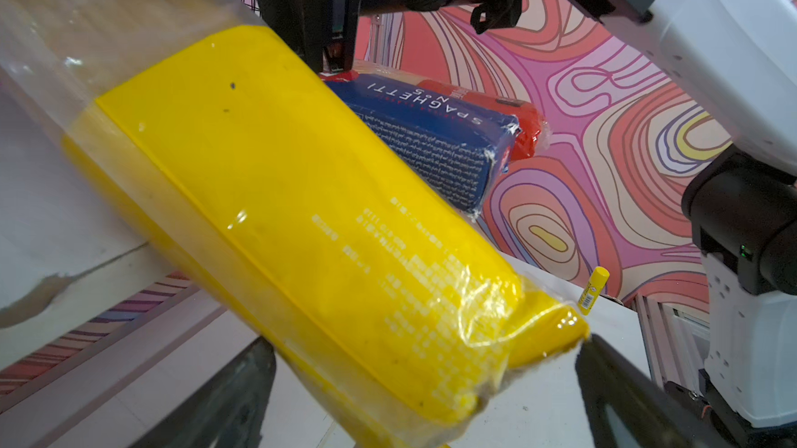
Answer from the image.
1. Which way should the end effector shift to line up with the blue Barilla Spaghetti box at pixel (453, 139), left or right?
right
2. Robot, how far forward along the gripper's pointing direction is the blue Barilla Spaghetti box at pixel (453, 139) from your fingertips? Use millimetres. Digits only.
63
